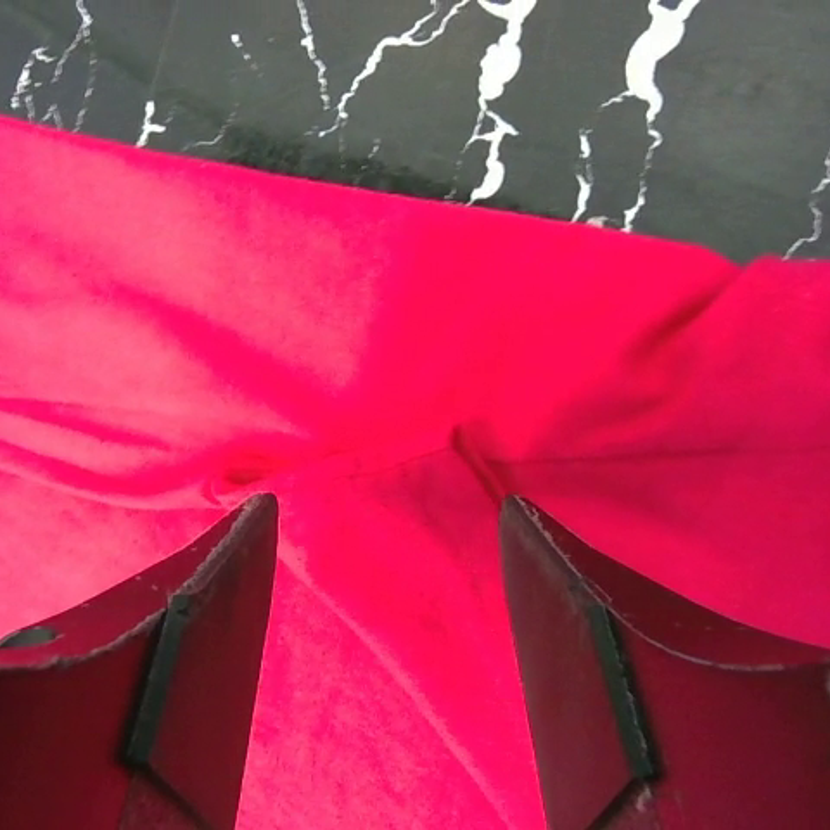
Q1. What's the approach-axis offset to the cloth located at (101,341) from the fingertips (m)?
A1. 0.063 meters

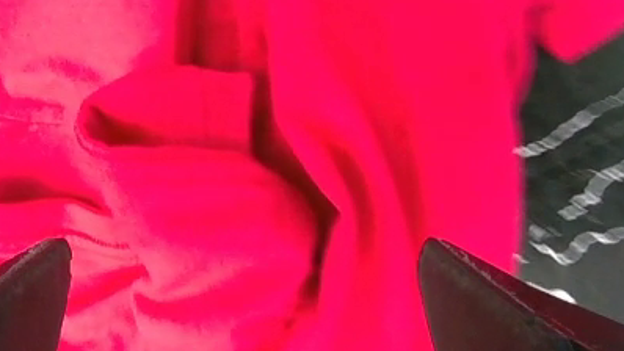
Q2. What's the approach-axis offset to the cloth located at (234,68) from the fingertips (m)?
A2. 0.077 meters

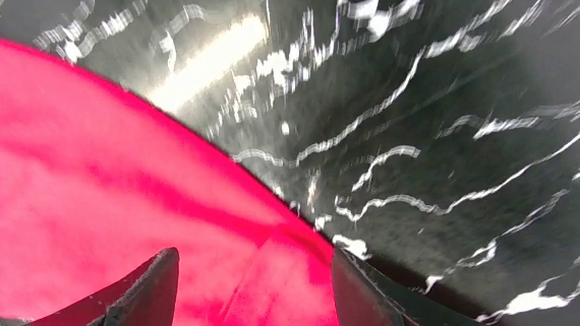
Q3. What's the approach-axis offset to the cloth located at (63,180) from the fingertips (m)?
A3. 0.102 meters

